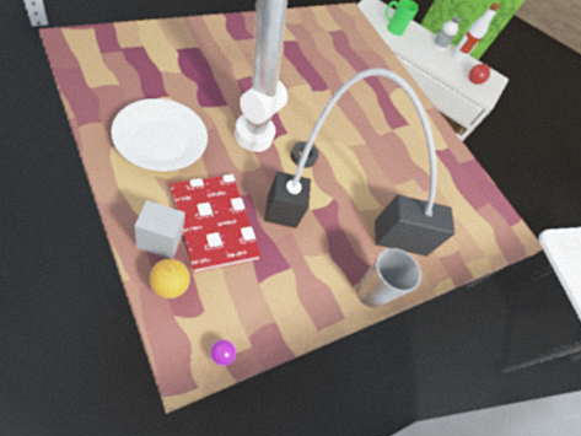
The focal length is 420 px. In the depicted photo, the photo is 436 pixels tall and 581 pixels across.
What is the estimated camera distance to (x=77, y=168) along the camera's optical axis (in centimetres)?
173.0

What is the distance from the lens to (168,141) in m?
0.849

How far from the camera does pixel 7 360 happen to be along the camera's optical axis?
50.63 inches

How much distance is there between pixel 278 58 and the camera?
755mm

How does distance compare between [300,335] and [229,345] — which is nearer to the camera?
[229,345]

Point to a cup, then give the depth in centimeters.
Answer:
(393,273), 77.1 centimeters

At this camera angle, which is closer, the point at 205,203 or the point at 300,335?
the point at 300,335

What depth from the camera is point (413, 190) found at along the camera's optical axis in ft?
3.185

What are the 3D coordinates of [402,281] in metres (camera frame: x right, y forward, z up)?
(0.197, 0.756, -0.114)

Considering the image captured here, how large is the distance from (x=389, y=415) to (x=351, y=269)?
1012mm

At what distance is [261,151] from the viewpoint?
2.979 feet

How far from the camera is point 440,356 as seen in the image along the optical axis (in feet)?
5.736

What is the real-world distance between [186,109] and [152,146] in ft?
0.369

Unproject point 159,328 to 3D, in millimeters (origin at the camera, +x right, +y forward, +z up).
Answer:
(-212, 653, -178)

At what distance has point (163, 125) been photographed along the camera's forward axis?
0.867 m

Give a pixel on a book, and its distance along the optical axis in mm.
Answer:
(214, 222), 769 mm

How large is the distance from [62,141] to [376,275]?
1.620 meters

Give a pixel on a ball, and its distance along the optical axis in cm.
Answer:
(222, 353), 62.4 cm

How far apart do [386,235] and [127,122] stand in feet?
1.834
